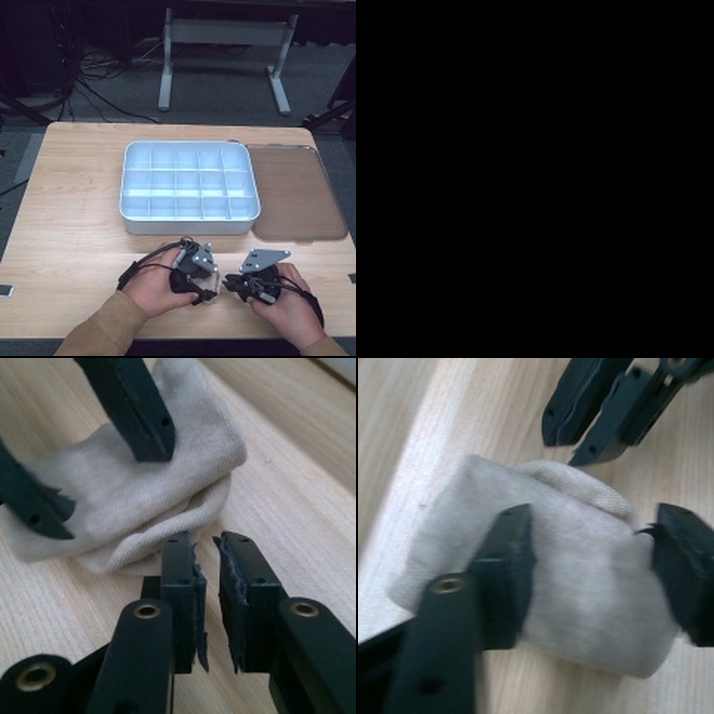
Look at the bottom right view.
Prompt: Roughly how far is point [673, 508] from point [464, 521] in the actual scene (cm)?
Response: 6.4 cm

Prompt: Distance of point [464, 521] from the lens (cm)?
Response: 9.9 cm

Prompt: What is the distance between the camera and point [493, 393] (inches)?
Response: 6.2 in

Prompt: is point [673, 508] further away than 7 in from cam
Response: No

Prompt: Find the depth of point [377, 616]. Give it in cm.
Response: 12.8 cm

